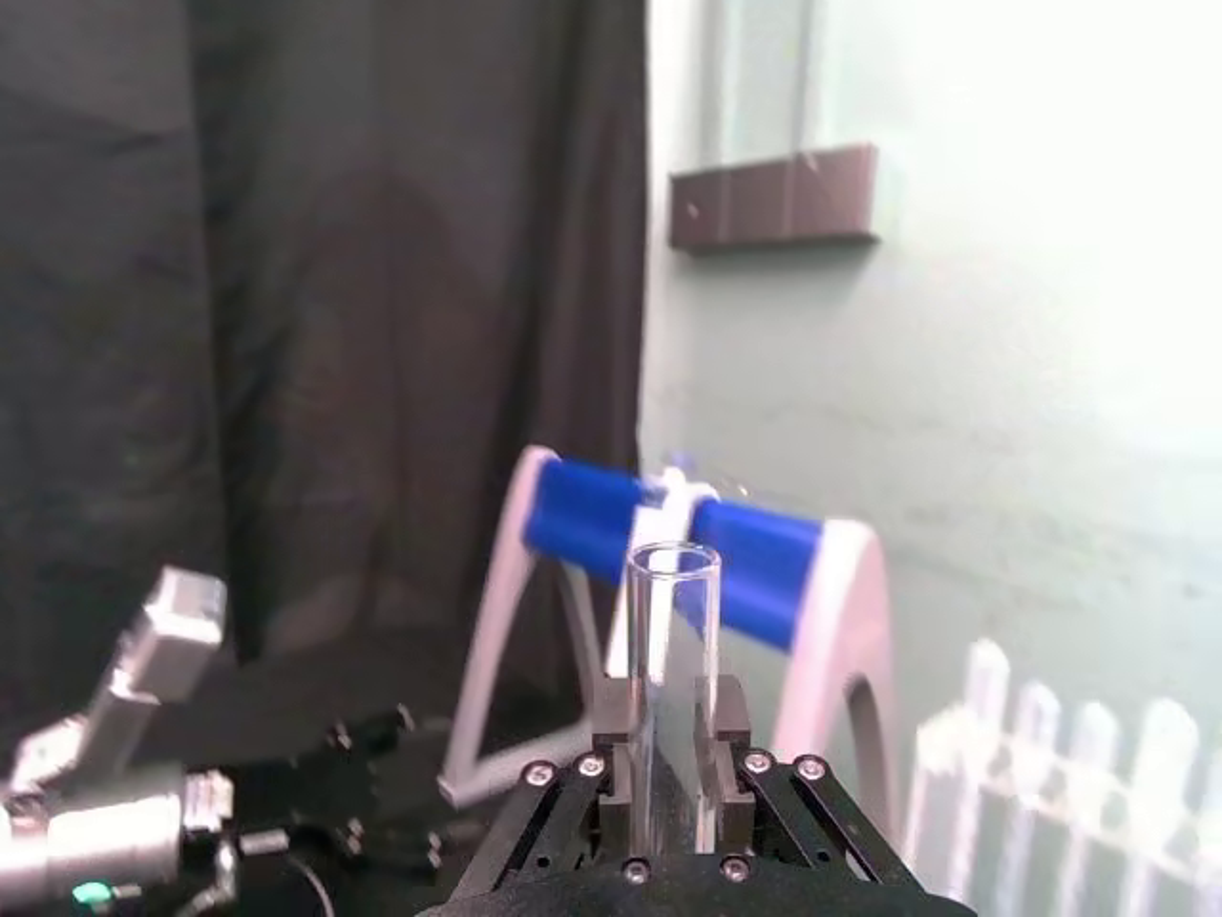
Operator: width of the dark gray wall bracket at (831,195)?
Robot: The dark gray wall bracket at (831,195): about 8.6 cm.
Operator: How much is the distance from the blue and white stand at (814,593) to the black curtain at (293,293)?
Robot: They're about 62.8 cm apart.
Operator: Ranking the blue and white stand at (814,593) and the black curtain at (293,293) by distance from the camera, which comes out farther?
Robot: Probably the black curtain.
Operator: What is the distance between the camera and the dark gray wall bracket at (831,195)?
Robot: It's roughly 75.8 cm from the lens.
